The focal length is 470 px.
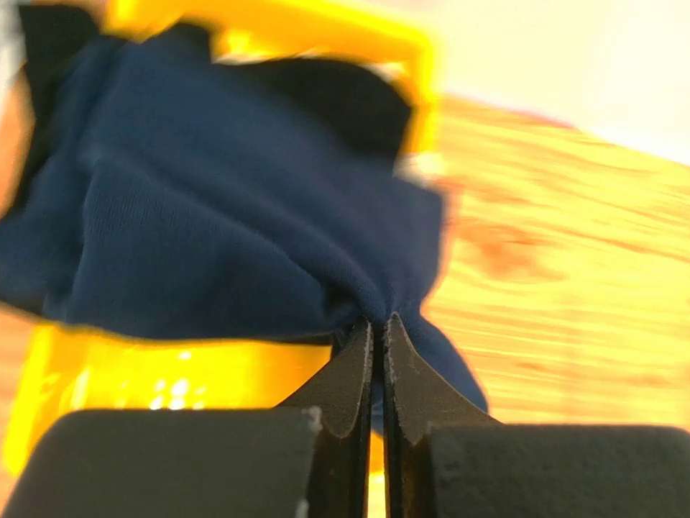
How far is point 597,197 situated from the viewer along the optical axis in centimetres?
50.1

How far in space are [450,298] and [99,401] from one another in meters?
0.301

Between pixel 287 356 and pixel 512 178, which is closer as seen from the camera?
pixel 287 356

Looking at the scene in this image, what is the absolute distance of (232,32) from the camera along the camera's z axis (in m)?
0.388

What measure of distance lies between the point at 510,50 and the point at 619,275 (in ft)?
0.883

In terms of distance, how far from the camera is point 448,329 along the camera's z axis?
0.432m

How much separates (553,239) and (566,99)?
14.3cm

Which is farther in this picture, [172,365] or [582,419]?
[582,419]

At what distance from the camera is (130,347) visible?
0.369m

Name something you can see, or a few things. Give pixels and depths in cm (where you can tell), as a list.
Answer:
- black t-shirt (342, 98): 37.9 cm
- dark navy t-shirt (185, 206)

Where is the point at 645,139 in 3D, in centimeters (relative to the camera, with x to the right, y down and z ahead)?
(34.5, -13.8, 50.8)

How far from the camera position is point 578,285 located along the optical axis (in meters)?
0.474

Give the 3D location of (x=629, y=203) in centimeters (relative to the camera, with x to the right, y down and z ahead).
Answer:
(32.7, -6.4, 51.0)

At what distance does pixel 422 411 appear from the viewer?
7.5 cm

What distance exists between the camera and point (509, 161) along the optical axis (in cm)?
48.1

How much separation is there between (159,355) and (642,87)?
496 millimetres

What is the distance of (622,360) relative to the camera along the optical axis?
1.541 ft

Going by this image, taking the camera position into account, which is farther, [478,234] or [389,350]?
[478,234]
